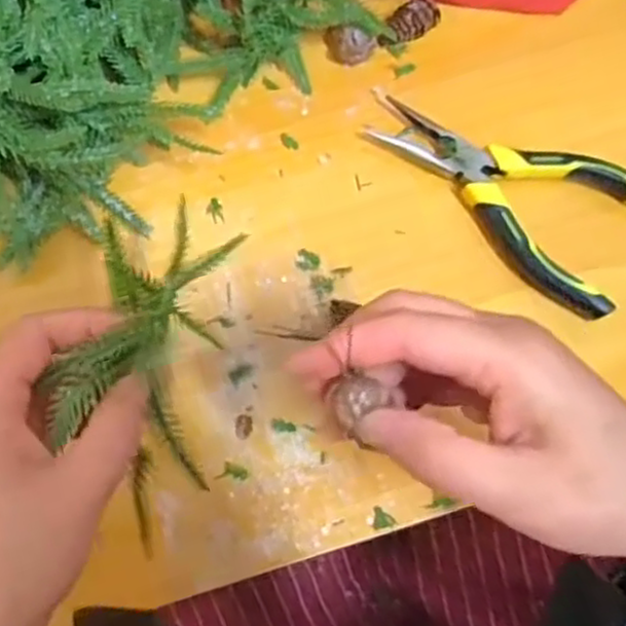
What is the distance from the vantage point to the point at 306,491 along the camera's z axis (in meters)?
0.374

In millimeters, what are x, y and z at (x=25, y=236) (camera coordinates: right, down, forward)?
(-151, -40, 370)

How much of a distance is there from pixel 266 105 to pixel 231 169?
4.7 cm

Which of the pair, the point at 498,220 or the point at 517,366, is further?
the point at 498,220

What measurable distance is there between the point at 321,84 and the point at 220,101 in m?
0.062

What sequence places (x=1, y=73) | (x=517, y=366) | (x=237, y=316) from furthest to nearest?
(x=237, y=316) > (x=1, y=73) > (x=517, y=366)

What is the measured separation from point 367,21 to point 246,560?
303 millimetres

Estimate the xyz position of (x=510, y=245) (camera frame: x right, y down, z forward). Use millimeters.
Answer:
(104, -37, 411)

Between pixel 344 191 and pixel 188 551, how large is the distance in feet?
0.685

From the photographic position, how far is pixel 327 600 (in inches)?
16.85

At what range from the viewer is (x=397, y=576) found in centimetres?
43.5

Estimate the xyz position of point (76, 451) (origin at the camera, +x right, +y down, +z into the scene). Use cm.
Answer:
(-7.8, 4.6, 23.9)

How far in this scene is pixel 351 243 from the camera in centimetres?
41.6

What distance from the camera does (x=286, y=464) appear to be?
376 mm

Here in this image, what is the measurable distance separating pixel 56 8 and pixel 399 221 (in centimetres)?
21.9

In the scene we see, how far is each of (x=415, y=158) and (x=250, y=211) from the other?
0.100 m

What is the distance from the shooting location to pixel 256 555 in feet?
1.203

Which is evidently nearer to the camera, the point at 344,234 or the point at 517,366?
the point at 517,366

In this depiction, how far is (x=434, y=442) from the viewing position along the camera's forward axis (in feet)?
0.786

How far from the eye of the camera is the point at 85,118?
390mm

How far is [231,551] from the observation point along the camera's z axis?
1.198ft

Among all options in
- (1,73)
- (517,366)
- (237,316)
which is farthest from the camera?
(237,316)
